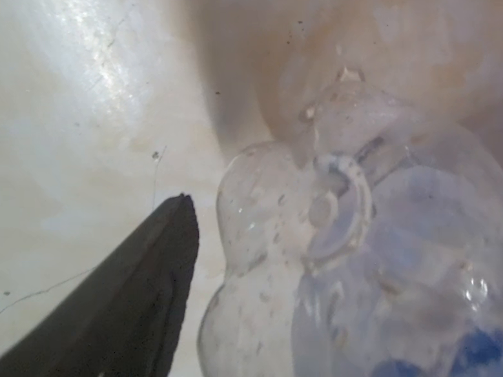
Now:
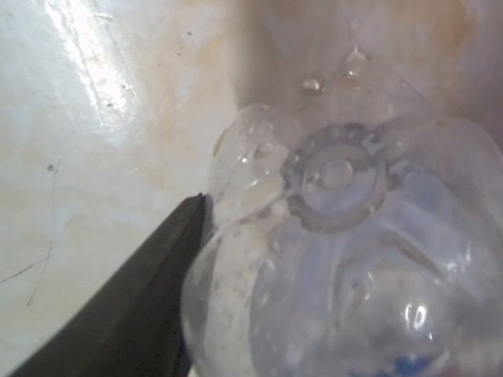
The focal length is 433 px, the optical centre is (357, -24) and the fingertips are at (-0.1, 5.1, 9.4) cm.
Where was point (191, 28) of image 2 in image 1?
[302, 16]
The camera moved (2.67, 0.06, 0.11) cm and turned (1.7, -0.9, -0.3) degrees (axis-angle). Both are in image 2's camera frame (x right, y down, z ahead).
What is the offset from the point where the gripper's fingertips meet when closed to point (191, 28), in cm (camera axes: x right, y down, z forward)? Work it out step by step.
Match in image 1: (302, 16)
Lens distortion: small
Corrected for the turn = (302, 16) rotated by (-1.7, 0.9, 0.3) degrees = (308, 29)
Shift in x = 308 − 191 = 117 px
Pixels from centre = 308 − 357 = -49 px
Depth = (focal length × move right − pixels from centre × move ahead) ÷ shift = (433 × 2.67 − (-49) × 0.11) ÷ 117 = (1156.11 − (-5.39)) ÷ 117 = 1161.5 ÷ 117 = 9.9 cm
Right of the camera = (x − centre x) × depth ÷ focal length = (191 − 357) × 9.9 ÷ 433 = -3.8 cm
Down from the camera = (y − centre y) × depth ÷ focal length = (28 − (-24)) × 9.9 ÷ 433 = 1.2 cm
Offset = (right, down, depth) − fingertips = (-3.8, 1.2, 9.9) − (-0.1, 5.1, 9.4) = (-3.7, -3.9, 0.5) cm
Would the fingertips close on that exact spot? no
